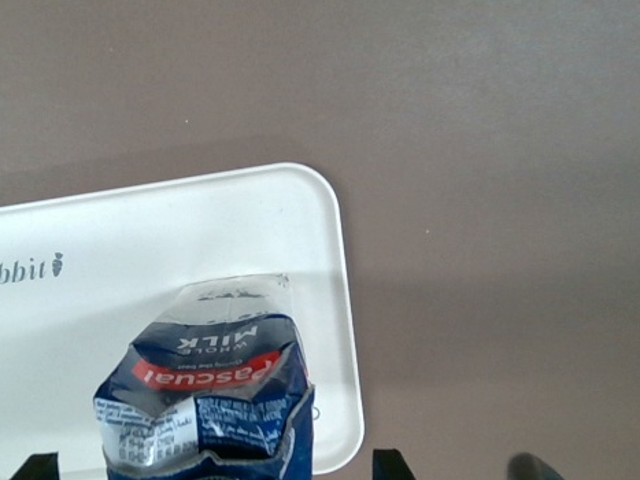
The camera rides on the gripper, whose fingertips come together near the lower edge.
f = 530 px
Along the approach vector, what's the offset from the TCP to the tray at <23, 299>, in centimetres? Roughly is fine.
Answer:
20 cm
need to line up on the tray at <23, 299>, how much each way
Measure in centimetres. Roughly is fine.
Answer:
14 cm to the left and 1 cm up
